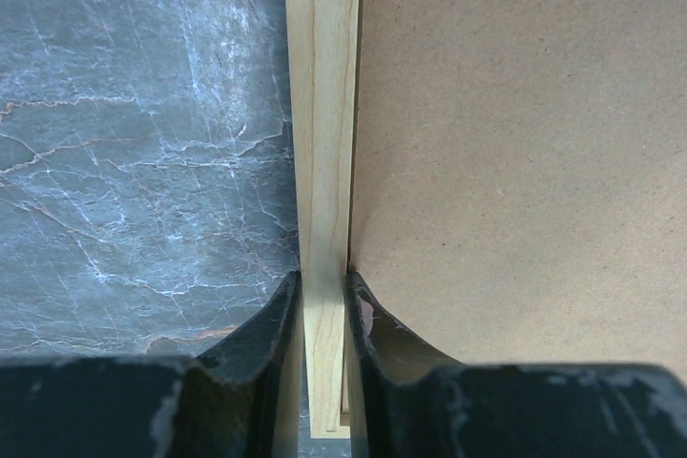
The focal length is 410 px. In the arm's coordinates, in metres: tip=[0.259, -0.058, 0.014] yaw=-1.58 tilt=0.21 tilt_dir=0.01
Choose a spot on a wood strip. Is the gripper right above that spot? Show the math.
Wood strip: pixel (322, 21)
Going straight down, the gripper lands at: (324, 277)
Error right in the image ~ 0.000 m
Error up in the image ~ 0.085 m
Image right, in the arm's axes = (cos(yaw), sin(yaw)) = (cos(-1.58), sin(-1.58)) = (-0.009, -1.000)
Image up, in the arm's axes = (-sin(yaw), cos(yaw)) = (1.000, -0.009)
Move = error right * image right + error up * image up = 0.000 * (-0.009, -1.000) + 0.085 * (1.000, -0.009) = (0.085, -0.001) m
Goal = tip + move = (0.259, -0.058) + (0.085, -0.001) = (0.344, -0.059) m
Length of the move = sqrt(0.085**2 + (-0.001)**2) = 0.085 m
Lined up (within 0.02 m)? 0.085 >= 0.02, so no
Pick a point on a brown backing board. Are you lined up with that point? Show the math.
Brown backing board: pixel (541, 196)
Going straight down, the gripper lands at: (324, 277)
Error right in the image ~ 0.070 m
Error up in the image ~ 0.034 m
Image right, in the arm's axes = (cos(yaw), sin(yaw)) = (cos(-1.58), sin(-1.58)) = (-0.009, -1.000)
Image up, in the arm's axes = (-sin(yaw), cos(yaw)) = (1.000, -0.009)
Move = error right * image right + error up * image up = 0.070 * (-0.009, -1.000) + 0.034 * (1.000, -0.009) = (0.033, -0.070) m
Goal = tip + move = (0.259, -0.058) + (0.033, -0.070) = (0.292, -0.128) m
Length of the move = sqrt(0.033**2 + (-0.070)**2) = 0.077 m
Lined up (within 0.02 m)? 0.077 >= 0.02, so no
